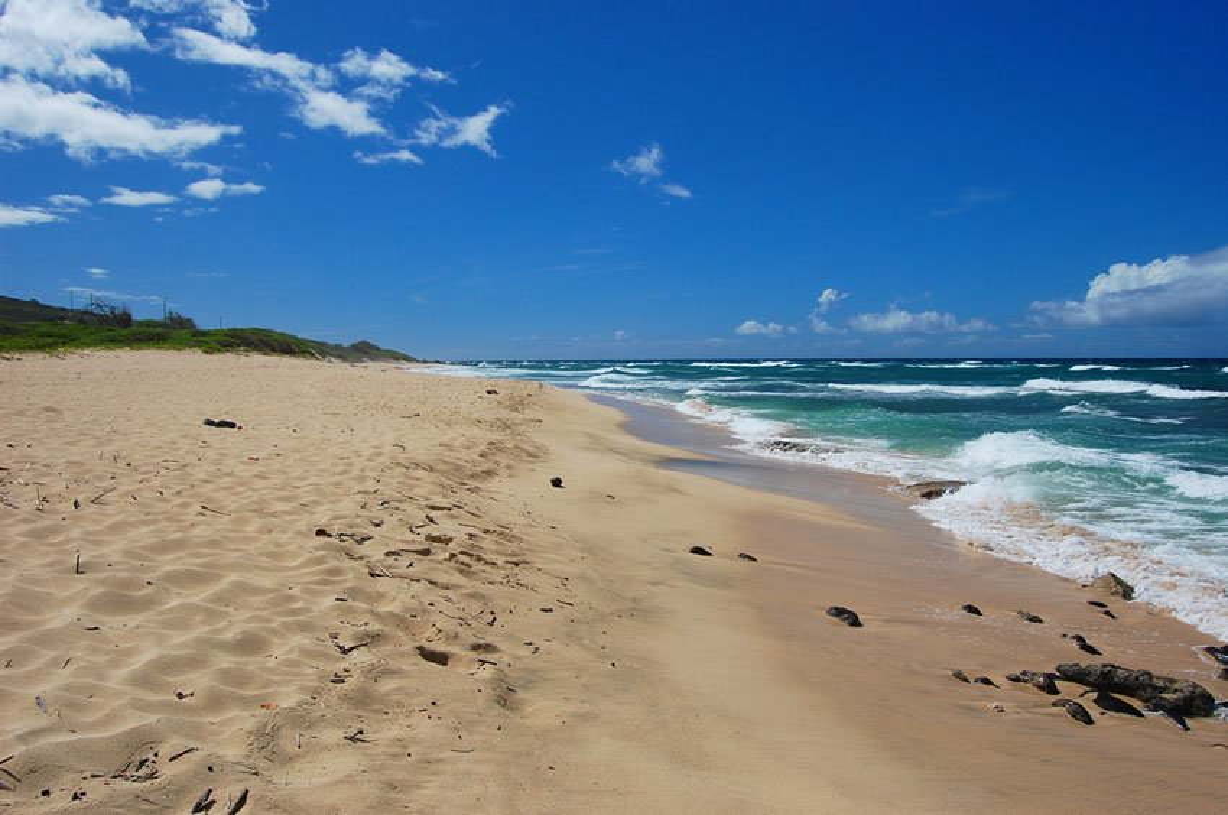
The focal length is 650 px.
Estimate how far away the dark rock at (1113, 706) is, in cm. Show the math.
Edge pixels: (1088, 692), (1143, 718)
Physical size ≈ 41.0 cm
Size in the image = √((1143 − 1088)² + (718 − 692)²) = 61 px
Depth = focal length × physical size / size in the image = 650 × 41.0 / 61 = 436.9 cm
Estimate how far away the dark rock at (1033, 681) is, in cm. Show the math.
Edge pixels: (1007, 674), (1060, 693)
Physical size ≈ 40.1 cm
Size in the image = √((1060 − 1007)² + (693 − 674)²) = 56 px
Depth = focal length × physical size / size in the image = 650 × 40.1 / 56 = 465.4 cm
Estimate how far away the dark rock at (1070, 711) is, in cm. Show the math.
Edge pixels: (1054, 700), (1094, 724)
Physical size ≈ 30.2 cm
Size in the image = √((1094 − 1054)² + (724 − 700)²) = 47 px
Depth = focal length × physical size / size in the image = 650 × 30.2 / 47 = 417.7 cm
